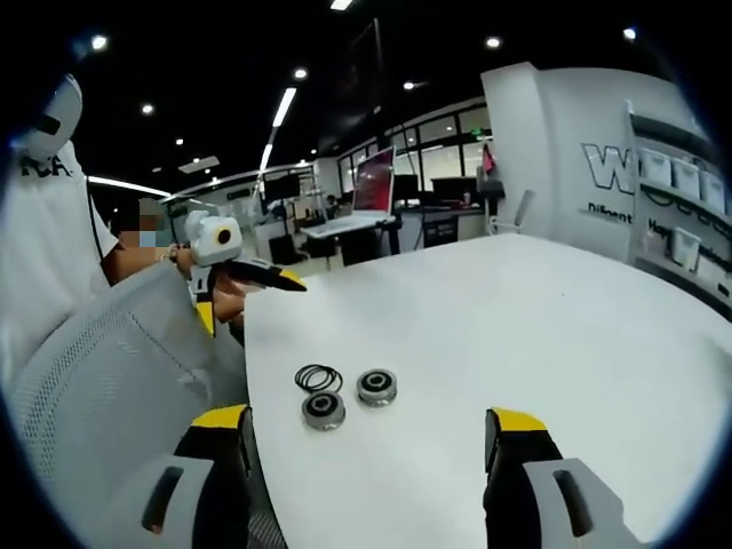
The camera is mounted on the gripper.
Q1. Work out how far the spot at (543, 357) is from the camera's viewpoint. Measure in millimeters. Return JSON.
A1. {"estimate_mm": 237}

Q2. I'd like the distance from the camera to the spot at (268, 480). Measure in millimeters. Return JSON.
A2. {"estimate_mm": 143}

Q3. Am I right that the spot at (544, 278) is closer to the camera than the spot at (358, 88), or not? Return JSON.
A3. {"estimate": true}

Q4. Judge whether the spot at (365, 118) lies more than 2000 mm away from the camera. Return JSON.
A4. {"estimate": true}

